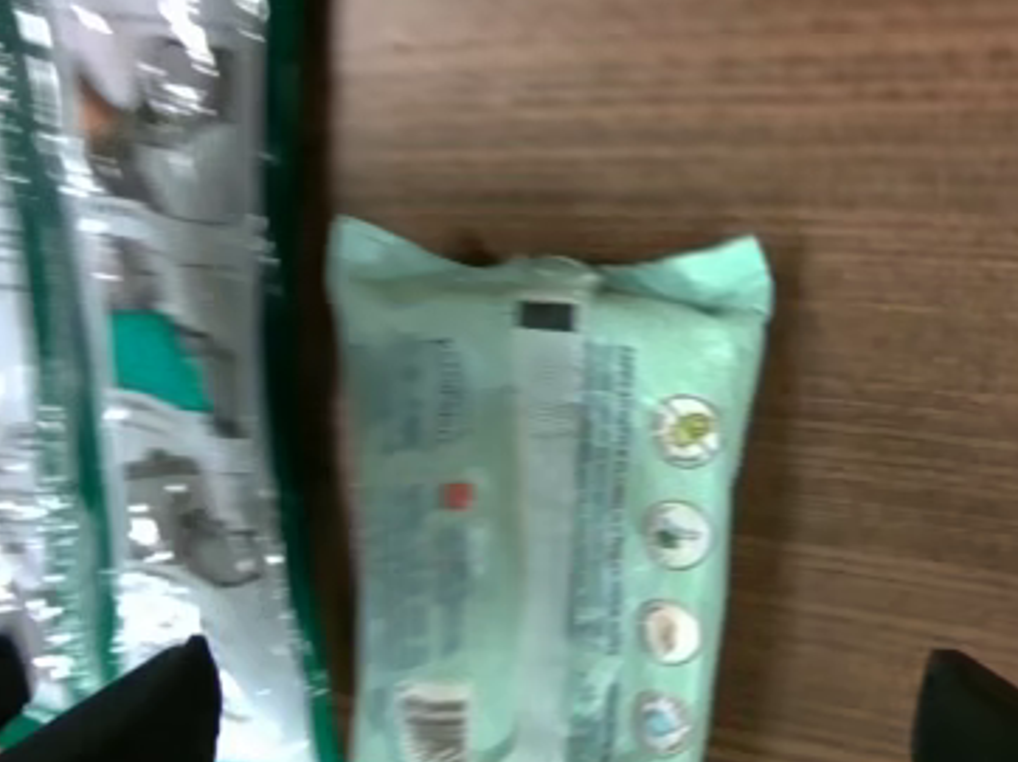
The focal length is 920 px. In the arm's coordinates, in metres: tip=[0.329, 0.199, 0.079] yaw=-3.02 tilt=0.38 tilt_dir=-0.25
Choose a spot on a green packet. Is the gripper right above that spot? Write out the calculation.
Green packet: pixel (552, 372)
Spot straight below the gripper: (704, 455)
Error right in the image ≈ -0.027 m
Error up in the image ≈ 0.011 m
Image right, in the arm's axes = (cos(yaw), sin(yaw)) = (cos(-3.02), sin(-3.02)) = (-0.993, -0.121)
Image up, in the arm's axes = (-sin(yaw), cos(yaw)) = (0.121, -0.993)
Move = error right × image right + error up × image up = -0.027 × (-0.993, -0.121) + 0.011 × (0.121, -0.993) = (0.028, -0.008) m
New position = tip + move = (0.329, 0.199) + (0.028, -0.008) = (0.357, 0.191) m
Length of the move = √(0.028² + (-0.008)²) = 0.029 m
Lined up (within 0.02 m)? 0.029 ≥ 0.02, so no
